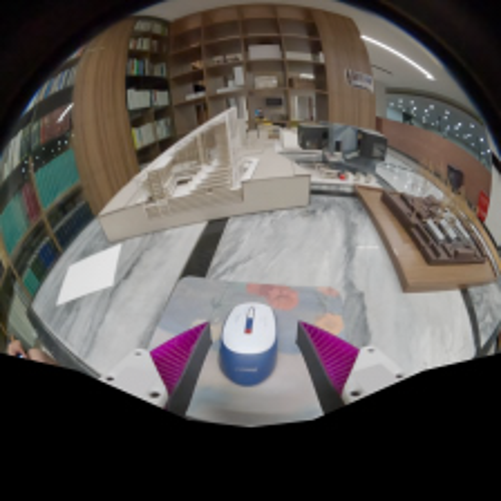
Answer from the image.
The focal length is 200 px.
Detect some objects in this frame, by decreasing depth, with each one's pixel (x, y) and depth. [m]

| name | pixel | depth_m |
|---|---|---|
| black computer monitor | [309, 137] | 0.609 |
| white architectural model | [211, 173] | 0.402 |
| blue and white computer mouse | [249, 343] | 0.188 |
| mouse pad | [289, 394] | 0.166 |

